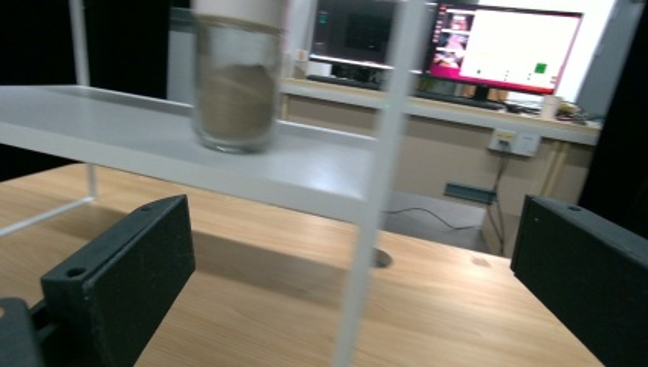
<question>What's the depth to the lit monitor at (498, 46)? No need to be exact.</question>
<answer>About 149cm.</answer>
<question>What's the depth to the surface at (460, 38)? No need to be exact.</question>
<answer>About 152cm.</answer>
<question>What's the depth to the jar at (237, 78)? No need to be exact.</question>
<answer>About 21cm.</answer>
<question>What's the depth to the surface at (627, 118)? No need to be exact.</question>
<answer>About 95cm.</answer>
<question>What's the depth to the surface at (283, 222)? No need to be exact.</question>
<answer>About 45cm.</answer>
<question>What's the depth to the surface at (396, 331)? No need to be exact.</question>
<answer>About 26cm.</answer>
